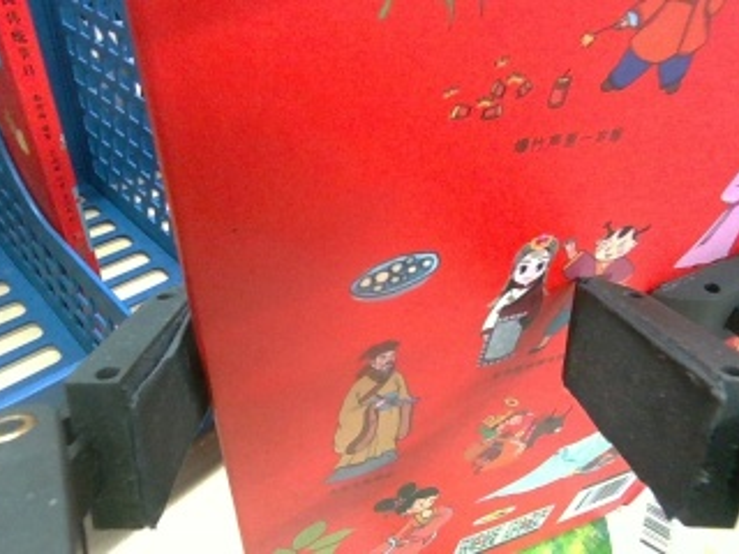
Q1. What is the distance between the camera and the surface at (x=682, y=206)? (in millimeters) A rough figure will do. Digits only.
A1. 110

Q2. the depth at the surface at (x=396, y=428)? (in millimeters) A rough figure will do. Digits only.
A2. 120

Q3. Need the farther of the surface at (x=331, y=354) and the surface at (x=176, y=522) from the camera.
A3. surface at (x=176, y=522)

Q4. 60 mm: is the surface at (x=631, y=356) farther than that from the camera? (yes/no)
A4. yes

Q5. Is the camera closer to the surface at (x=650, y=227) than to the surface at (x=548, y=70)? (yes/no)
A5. no

